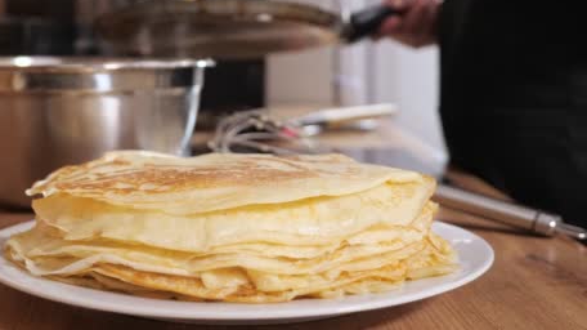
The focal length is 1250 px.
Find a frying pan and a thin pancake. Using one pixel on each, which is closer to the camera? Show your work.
Frying pan: pixel (231, 27), depth ≈ 119.8 cm
Thin pancake: pixel (216, 178), depth ≈ 71.0 cm
Depths: 71.0 < 119.8
Closer: thin pancake
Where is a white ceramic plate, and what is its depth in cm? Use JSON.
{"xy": [232, 311], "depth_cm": 63.5}
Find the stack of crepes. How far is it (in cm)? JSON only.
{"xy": [231, 228], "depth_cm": 66.1}
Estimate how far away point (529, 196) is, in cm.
119.4
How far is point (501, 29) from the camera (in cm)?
122.4
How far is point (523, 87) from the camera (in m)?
1.206
